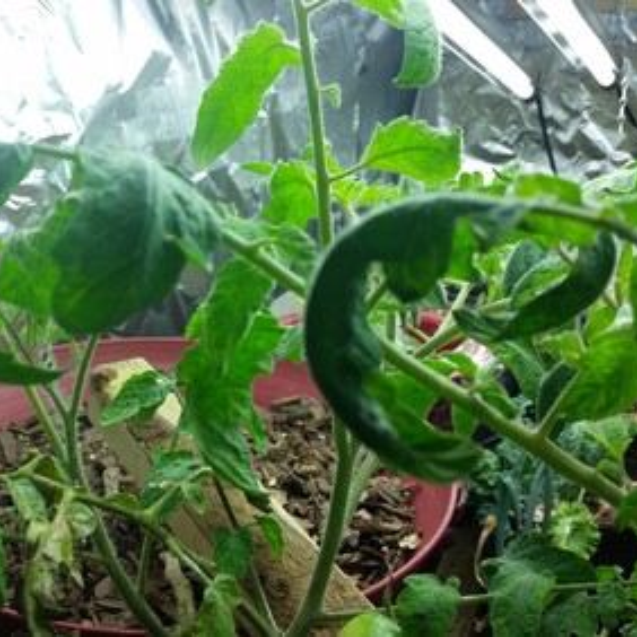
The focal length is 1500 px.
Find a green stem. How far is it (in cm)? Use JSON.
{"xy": [556, 464], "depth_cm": 54.5}
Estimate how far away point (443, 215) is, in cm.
43.5
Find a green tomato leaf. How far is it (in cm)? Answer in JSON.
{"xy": [358, 344], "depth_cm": 44.3}
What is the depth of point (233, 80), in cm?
61.6
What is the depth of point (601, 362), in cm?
52.6
